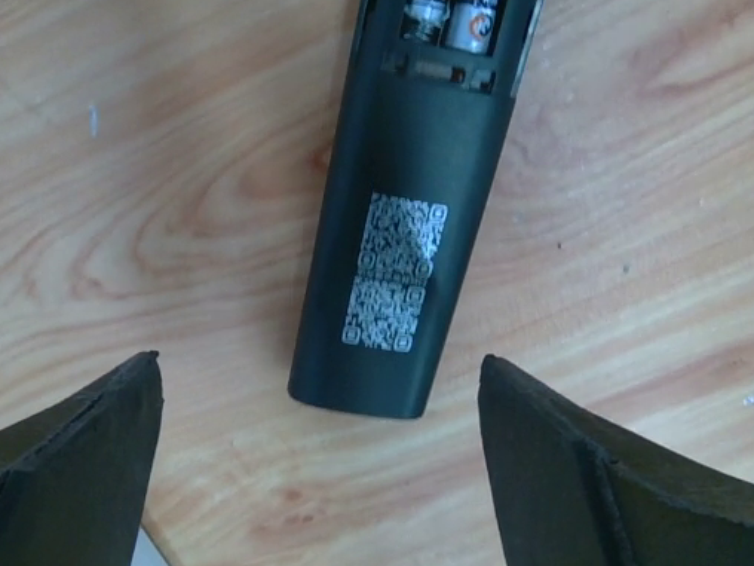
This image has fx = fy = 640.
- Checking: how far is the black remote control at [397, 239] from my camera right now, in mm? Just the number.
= 156
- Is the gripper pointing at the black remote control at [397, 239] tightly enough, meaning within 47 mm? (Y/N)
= Y
